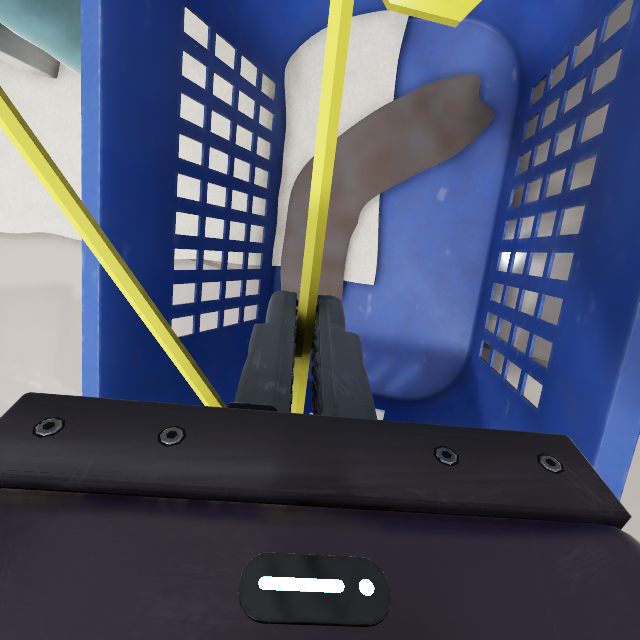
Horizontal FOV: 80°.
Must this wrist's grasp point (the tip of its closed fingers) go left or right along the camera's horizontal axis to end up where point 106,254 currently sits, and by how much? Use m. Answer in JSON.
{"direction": "left", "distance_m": 0.070}

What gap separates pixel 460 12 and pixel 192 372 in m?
0.15

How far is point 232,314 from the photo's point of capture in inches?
22.55

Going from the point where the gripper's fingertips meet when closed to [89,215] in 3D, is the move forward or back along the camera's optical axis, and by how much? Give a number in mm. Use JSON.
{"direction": "back", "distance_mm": 27}

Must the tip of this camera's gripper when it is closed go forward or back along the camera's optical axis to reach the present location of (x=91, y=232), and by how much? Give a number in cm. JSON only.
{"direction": "back", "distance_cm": 2.9}

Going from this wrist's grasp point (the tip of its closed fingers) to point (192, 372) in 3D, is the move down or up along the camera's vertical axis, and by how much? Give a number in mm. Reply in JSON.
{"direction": "down", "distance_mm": 23}

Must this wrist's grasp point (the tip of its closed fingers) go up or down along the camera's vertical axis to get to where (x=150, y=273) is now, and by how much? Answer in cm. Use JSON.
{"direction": "up", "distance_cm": 3.9}

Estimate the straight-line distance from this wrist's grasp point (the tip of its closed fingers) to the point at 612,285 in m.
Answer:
0.20

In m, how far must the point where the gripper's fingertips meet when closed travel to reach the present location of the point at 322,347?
0.04

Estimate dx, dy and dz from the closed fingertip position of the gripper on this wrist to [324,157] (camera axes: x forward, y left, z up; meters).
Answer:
(-0.035, -0.008, 0.052)

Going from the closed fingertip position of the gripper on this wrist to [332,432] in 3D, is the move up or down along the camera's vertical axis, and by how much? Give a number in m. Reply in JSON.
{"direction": "down", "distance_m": 0.024}

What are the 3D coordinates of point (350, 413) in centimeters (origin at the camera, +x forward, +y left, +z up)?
(9.7, -0.8, -2.4)

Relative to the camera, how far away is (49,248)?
0.64m

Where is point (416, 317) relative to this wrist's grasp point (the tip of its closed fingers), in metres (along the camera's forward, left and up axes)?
(0.336, -0.132, 0.001)

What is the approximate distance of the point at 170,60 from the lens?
320 mm

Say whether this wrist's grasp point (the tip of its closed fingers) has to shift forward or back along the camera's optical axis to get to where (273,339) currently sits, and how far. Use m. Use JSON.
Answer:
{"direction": "back", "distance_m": 0.041}

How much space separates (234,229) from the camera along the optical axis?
54.2 cm

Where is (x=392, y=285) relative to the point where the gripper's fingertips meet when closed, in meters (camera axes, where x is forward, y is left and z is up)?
(0.338, -0.101, 0.043)

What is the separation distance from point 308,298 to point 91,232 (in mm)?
80
